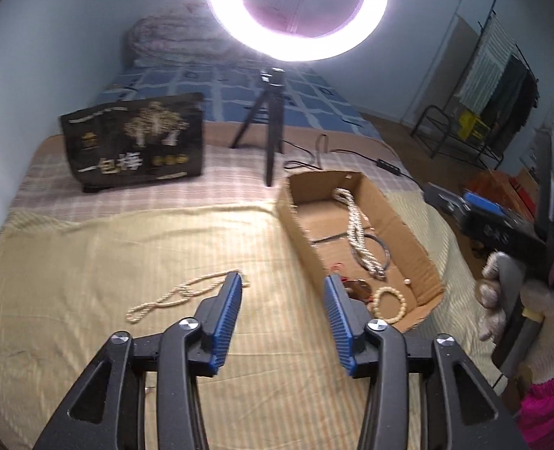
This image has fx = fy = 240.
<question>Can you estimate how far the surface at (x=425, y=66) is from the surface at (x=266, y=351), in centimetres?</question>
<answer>roughly 234.9 centimetres</answer>
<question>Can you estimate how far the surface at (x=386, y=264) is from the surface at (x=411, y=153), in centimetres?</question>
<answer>roughly 157.4 centimetres</answer>
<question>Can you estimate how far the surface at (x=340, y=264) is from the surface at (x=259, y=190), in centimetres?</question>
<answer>roughly 18.2 centimetres</answer>
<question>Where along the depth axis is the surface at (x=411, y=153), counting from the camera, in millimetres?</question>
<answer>Roughly 1536 millimetres.</answer>
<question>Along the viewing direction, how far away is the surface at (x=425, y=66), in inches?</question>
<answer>Close to 56.4 inches.</answer>
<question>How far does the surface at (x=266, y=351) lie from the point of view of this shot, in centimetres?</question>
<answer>24.2 centimetres, roughly.</answer>
